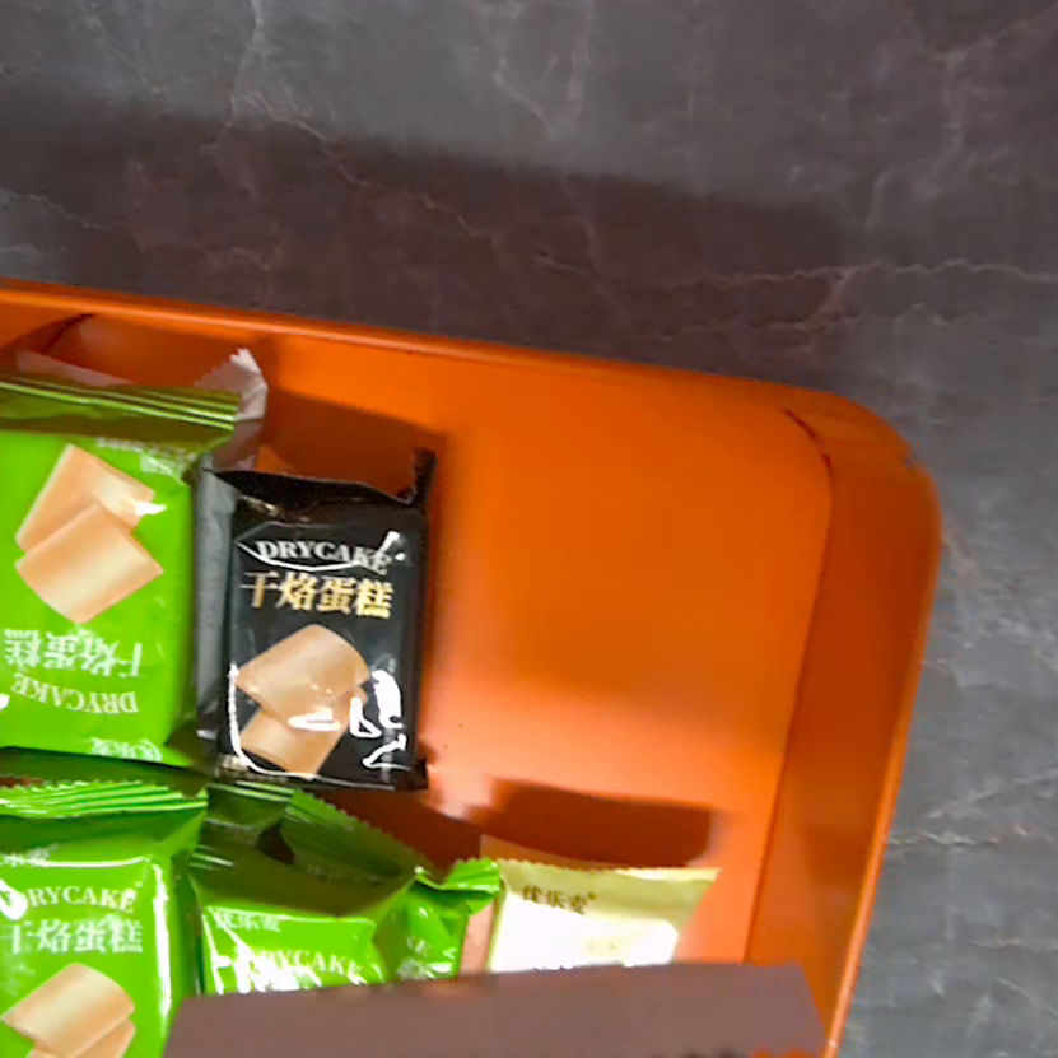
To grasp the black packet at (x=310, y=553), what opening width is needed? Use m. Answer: 0.048 m
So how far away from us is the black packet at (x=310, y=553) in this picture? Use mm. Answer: 182 mm
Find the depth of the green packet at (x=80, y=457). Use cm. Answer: 17.0 cm
